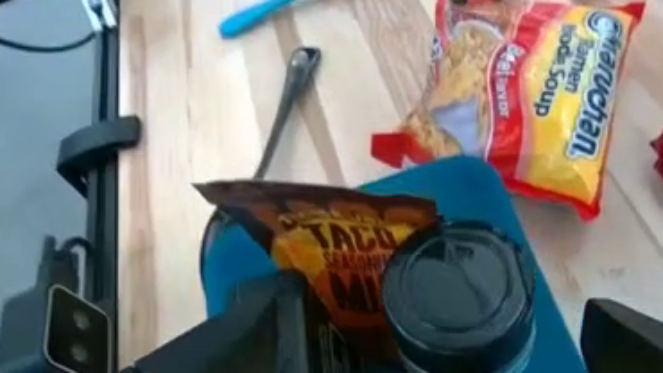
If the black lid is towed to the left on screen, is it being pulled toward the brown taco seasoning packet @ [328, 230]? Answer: yes
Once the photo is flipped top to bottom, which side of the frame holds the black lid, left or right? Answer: right
